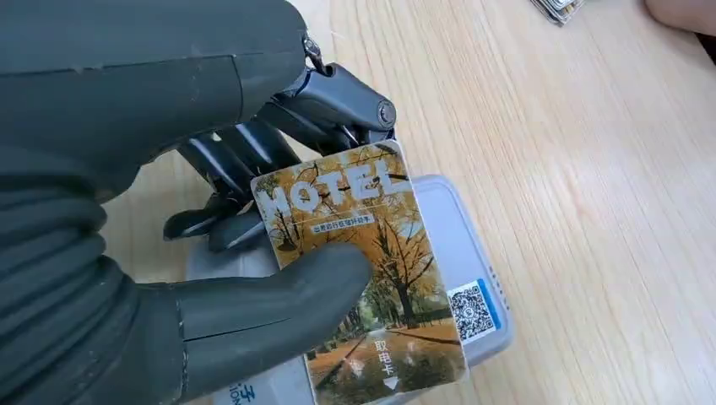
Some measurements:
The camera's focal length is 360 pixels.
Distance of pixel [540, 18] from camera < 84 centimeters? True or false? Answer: True.
